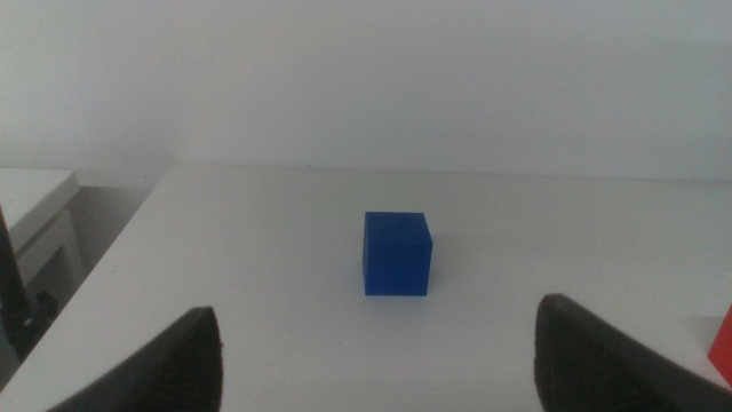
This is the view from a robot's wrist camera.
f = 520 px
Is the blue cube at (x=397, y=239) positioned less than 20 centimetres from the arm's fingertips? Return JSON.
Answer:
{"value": false}
